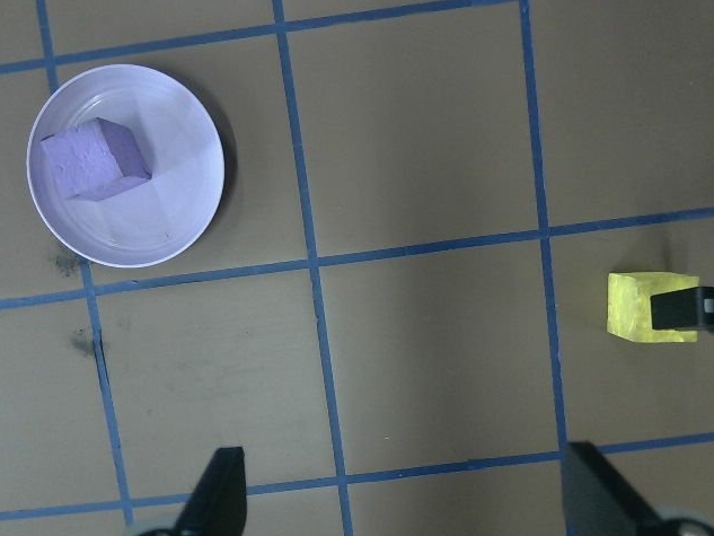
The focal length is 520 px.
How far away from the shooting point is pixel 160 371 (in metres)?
0.562

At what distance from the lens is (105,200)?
542mm

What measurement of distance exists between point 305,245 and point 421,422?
8.90 inches

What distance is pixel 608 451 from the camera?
555mm

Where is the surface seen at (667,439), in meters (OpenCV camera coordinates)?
(0.331, 0.183, 0.552)

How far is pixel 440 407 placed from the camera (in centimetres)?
55.7

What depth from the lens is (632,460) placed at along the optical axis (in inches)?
21.86

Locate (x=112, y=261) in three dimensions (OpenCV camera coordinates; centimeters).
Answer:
(-24.8, -0.7, 53.0)

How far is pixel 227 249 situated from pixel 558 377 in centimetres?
37.4

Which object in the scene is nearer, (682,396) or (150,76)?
(150,76)

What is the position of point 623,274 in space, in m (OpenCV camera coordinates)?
(0.264, 0.007, 0.513)

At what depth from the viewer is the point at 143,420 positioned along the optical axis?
568mm

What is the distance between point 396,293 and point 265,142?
20.7 cm

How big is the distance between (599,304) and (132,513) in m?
0.554

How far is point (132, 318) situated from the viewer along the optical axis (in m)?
0.558

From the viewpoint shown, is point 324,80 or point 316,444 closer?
point 324,80

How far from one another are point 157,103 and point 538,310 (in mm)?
446

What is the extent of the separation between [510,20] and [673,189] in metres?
0.239

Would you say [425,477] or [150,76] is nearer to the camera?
[150,76]

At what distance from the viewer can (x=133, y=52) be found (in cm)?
53.2

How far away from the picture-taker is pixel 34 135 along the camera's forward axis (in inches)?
20.32
